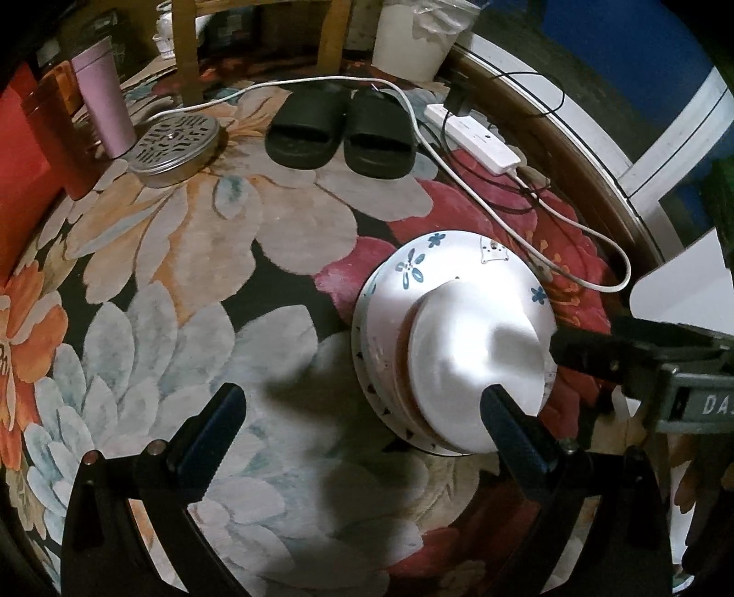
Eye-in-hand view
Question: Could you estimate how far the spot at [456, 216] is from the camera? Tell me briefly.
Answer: About 33.7 centimeters from the camera.

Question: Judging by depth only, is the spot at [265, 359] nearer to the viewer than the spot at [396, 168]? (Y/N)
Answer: Y.

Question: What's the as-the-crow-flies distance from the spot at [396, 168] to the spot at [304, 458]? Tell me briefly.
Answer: 33.3 centimeters or so.

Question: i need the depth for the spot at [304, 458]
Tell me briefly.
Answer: Looks like 20.5 centimeters.

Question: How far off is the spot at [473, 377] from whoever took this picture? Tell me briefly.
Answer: I'd say 16.1 centimeters.

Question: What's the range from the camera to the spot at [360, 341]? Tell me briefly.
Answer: It's roughly 20.9 centimeters from the lens.

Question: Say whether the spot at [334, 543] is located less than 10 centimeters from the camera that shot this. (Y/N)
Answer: N.

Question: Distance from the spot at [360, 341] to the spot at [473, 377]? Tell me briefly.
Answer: It comes to 8.7 centimeters.

